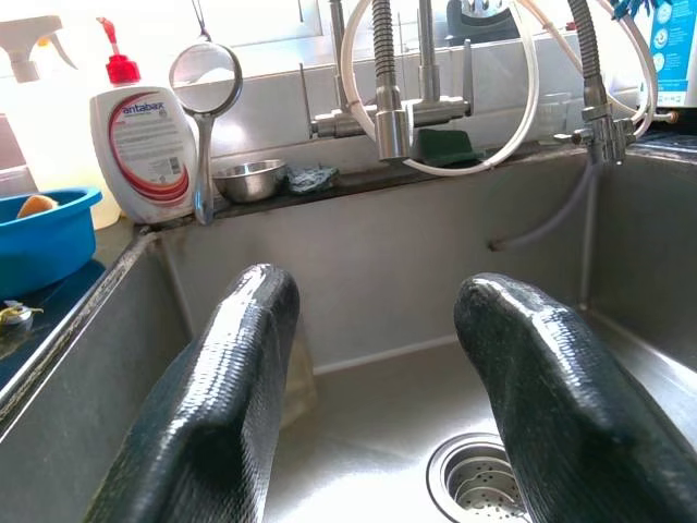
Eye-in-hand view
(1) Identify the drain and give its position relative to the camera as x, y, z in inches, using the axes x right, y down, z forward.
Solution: (4.5, 8.4, 16.7)
